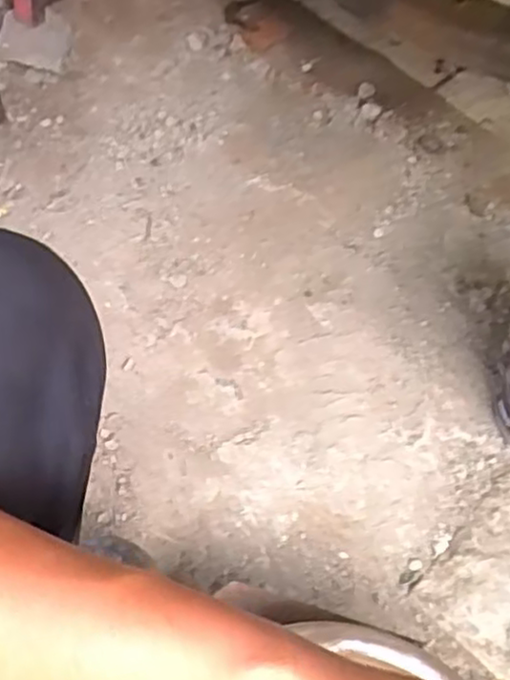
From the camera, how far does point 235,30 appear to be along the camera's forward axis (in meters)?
1.021

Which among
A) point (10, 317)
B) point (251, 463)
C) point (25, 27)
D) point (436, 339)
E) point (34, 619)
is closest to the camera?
point (34, 619)

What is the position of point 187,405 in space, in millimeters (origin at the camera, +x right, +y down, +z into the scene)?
(-75, 74, 757)

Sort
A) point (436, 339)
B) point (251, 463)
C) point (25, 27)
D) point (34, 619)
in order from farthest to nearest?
point (25, 27) → point (436, 339) → point (251, 463) → point (34, 619)

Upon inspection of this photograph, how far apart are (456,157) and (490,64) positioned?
0.786 ft

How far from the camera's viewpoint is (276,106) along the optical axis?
3.191 feet

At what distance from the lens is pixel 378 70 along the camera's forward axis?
1008mm

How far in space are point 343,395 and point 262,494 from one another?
14.8 centimetres

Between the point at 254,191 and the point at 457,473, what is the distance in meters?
0.423

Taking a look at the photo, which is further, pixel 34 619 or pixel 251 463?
pixel 251 463

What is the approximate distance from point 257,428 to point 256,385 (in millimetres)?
53

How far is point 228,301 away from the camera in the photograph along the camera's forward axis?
832 mm

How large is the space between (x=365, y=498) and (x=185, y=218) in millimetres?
404

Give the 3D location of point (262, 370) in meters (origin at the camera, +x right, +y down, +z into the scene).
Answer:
(0.005, 0.037, 0.792)

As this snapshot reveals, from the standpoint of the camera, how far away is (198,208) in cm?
89.6

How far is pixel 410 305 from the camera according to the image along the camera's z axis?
33.04 inches

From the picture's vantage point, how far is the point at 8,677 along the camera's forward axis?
8.60 inches

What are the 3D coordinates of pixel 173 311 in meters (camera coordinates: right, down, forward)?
(-0.097, -0.028, 0.818)

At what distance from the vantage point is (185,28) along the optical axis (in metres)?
1.014

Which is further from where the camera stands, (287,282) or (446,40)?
(287,282)

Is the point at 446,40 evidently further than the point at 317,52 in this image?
No

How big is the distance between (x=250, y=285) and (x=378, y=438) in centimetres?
23.5

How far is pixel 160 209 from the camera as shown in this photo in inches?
34.88
